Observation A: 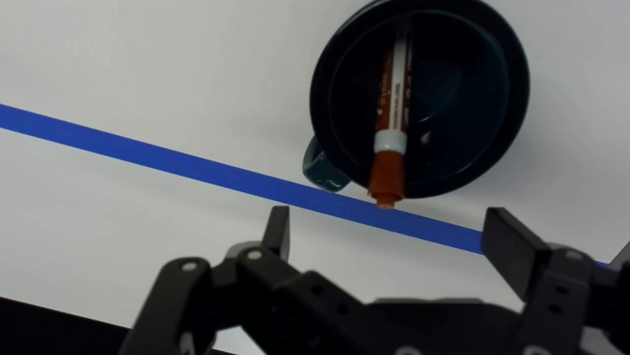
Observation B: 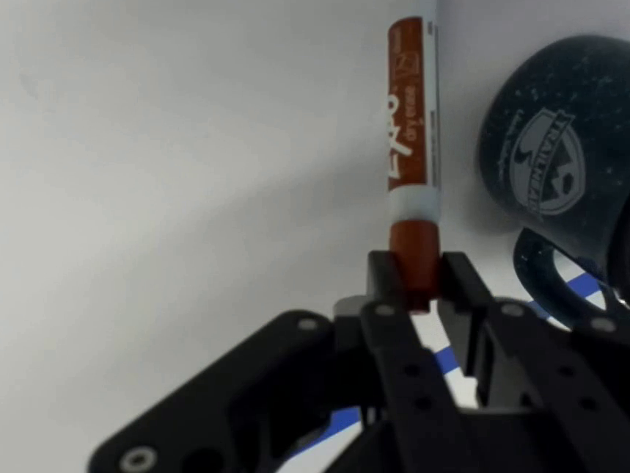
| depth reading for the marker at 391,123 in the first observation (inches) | 7.5 |
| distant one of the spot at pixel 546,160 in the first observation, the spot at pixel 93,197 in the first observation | spot at pixel 93,197 in the first observation |
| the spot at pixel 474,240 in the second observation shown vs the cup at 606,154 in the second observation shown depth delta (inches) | 4.1 |
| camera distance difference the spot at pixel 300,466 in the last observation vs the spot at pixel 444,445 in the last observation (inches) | 10.5 |
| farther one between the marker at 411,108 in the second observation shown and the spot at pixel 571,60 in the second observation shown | spot at pixel 571,60 in the second observation shown |
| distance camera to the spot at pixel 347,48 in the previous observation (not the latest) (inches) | 6.4 |
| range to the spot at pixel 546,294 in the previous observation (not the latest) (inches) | 3.5 |
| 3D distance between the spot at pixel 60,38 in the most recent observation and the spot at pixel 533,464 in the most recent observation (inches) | 7.2 |
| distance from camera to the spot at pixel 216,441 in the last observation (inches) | 3.5 |
